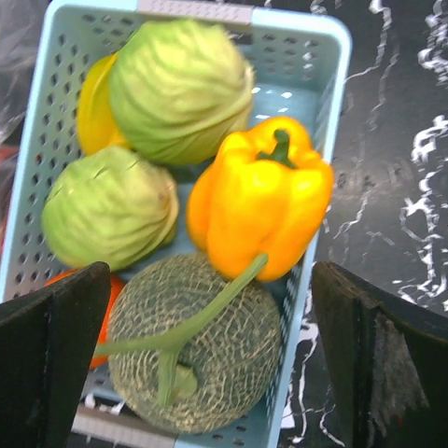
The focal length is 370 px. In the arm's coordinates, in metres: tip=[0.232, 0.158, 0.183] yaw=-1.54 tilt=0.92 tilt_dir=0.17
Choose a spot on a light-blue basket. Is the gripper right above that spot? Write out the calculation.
Light-blue basket: pixel (298, 51)
Where the gripper would land: (232, 260)
Error right in the picture ~ 0.037 m
Error up in the picture ~ 0.144 m
Picture right, in the arm's axes = (cos(yaw), sin(yaw)) = (cos(-1.54), sin(-1.54)) = (0.031, -1.000)
Picture up, in the arm's axes = (-sin(yaw), cos(yaw)) = (1.000, 0.031)
Move = error right * picture right + error up * picture up = 0.037 * (0.031, -1.000) + 0.144 * (1.000, 0.031) = (0.145, -0.033) m
Goal = tip + move = (0.232, 0.158) + (0.145, -0.033) = (0.377, 0.125) m
Distance to move = sqrt(0.145**2 + (-0.033)**2) = 0.149 m
Lined up (within 0.02 m)? 0.149 >= 0.02, so no
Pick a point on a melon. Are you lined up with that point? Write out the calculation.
Melon: pixel (200, 363)
Where the gripper would land: (232, 260)
Error right in the picture ~ -0.018 m
Error up in the picture ~ -0.057 m
Picture right, in the arm's axes = (cos(yaw), sin(yaw)) = (cos(-1.54), sin(-1.54)) = (0.031, -1.000)
Picture up, in the arm's axes = (-sin(yaw), cos(yaw)) = (1.000, 0.031)
Move = error right * picture right + error up * picture up = -0.018 * (0.031, -1.000) + (-0.057) * (1.000, 0.031) = (-0.058, 0.016) m
Goal = tip + move = (0.232, 0.158) + (-0.058, 0.016) = (0.174, 0.174) m
Distance to move = sqrt((-0.058)**2 + 0.016**2) = 0.060 m
Lined up (within 0.02 m)? 0.060 >= 0.02, so no
